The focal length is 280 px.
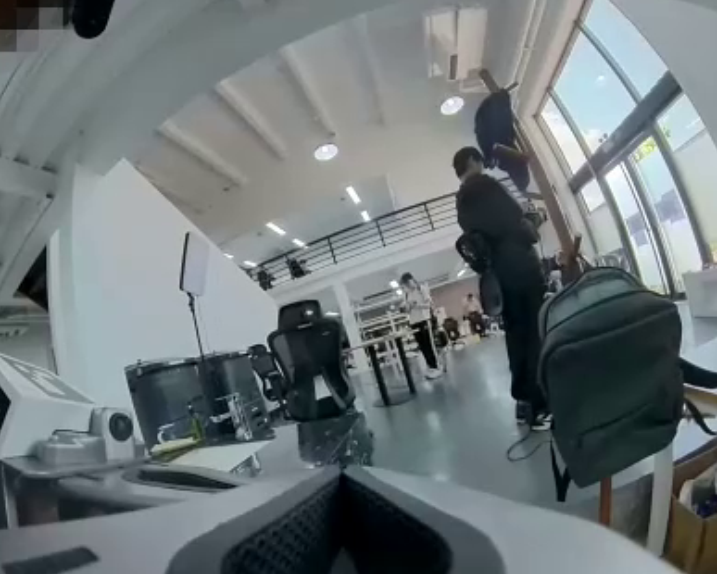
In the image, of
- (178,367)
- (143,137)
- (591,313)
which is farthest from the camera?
(178,367)

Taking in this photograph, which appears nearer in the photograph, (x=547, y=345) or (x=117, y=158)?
(x=547, y=345)

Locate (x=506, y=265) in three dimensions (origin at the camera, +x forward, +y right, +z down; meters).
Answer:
(1.505, 0.833, -0.137)

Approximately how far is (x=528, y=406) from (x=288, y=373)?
158.5 cm

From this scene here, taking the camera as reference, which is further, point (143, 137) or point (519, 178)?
point (143, 137)

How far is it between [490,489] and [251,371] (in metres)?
2.526

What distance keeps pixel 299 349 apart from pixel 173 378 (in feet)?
3.300

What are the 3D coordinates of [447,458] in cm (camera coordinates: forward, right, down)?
(142.5, 54.3, 99.4)

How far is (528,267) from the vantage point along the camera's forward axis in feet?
4.807

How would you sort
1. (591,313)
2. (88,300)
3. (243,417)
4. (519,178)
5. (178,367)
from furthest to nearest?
(178,367)
(88,300)
(243,417)
(519,178)
(591,313)

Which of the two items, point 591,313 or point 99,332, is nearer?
point 591,313

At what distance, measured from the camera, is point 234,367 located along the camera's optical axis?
253.7cm

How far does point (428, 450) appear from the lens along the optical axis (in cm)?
159.0

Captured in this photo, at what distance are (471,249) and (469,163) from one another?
1.845 ft

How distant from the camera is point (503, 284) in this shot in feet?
4.994

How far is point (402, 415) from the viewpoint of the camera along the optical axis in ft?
8.235

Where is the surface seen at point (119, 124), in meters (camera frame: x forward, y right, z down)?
(1.319, -1.437, -1.071)

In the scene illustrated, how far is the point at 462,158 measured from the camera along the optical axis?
1.735 metres

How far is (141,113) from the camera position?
1313 millimetres

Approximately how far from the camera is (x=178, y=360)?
1848mm

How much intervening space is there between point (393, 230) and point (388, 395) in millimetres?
4478

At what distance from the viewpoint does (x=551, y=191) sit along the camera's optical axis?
641mm

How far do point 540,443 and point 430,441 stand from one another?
0.745 m
